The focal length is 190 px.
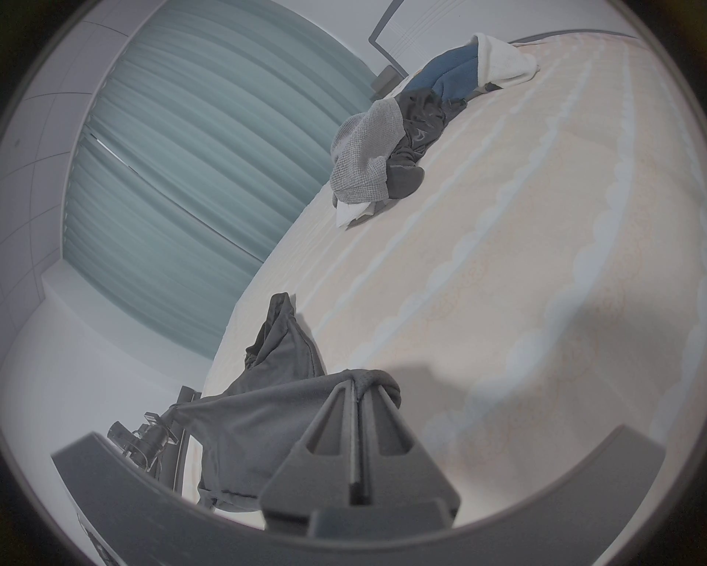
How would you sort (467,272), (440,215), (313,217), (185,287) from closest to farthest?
(467,272) < (440,215) < (313,217) < (185,287)

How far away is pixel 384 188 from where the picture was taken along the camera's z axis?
224 millimetres

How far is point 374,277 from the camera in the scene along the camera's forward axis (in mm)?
192

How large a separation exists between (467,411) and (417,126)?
14.73 inches

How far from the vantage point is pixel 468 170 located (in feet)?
0.542

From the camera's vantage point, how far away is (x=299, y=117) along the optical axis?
1.063 meters

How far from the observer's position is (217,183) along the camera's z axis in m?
1.132

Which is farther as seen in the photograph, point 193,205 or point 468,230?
point 193,205

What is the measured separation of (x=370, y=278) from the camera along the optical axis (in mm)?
197

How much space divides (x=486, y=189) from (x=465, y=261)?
0.256 feet

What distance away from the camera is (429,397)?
0.306 feet

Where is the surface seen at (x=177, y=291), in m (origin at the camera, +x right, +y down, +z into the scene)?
(-1.779, 0.086, 1.502)

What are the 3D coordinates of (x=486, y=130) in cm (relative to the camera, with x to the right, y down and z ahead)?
(17.2, -19.6, 17.2)

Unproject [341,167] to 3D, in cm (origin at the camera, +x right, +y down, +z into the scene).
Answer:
(-1.7, -15.7, 23.5)

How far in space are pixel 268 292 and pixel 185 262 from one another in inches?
60.25

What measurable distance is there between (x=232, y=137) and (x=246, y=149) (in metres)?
0.147

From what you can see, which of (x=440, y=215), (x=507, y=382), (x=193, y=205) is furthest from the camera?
(x=193, y=205)

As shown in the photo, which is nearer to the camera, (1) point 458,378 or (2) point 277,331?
(1) point 458,378

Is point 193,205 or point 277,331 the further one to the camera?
point 193,205

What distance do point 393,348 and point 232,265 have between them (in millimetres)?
1740

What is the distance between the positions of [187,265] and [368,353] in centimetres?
198.9

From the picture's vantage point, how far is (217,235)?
4.375 feet

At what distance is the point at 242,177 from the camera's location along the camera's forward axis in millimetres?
1159
